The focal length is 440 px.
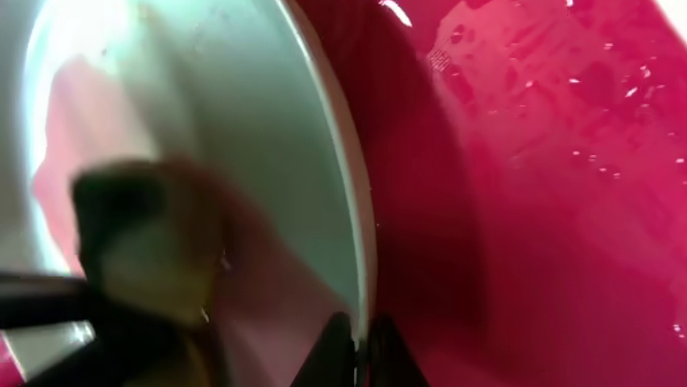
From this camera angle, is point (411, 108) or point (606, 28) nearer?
point (606, 28)

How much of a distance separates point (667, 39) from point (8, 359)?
268 mm

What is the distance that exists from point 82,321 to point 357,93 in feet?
0.304

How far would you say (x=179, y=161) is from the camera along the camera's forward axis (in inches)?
5.24

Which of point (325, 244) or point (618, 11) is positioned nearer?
point (618, 11)

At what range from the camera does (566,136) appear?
0.257 feet

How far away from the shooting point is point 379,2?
0.092m

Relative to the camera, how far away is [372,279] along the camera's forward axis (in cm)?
10.2

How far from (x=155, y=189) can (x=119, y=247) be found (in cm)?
2.0

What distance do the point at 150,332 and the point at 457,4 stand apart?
119 mm

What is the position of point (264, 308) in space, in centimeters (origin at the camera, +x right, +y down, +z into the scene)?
(-2.2, 3.2, 12.5)

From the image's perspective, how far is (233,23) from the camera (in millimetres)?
111

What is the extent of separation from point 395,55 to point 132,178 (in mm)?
84

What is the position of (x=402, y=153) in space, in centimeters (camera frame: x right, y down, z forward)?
(1.3, -0.9, 9.6)

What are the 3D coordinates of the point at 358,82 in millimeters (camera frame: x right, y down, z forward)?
(4, -25, 99)

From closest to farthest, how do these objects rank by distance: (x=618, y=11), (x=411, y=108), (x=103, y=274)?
(x=618, y=11)
(x=411, y=108)
(x=103, y=274)

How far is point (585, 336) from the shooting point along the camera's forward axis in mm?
84

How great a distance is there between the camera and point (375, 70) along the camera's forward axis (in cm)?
9.6

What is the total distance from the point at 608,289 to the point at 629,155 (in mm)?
25

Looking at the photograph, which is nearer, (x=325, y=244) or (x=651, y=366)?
(x=651, y=366)

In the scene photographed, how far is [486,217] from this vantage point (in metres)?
0.089

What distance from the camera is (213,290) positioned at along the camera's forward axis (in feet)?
0.440

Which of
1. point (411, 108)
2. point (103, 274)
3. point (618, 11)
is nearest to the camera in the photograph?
point (618, 11)
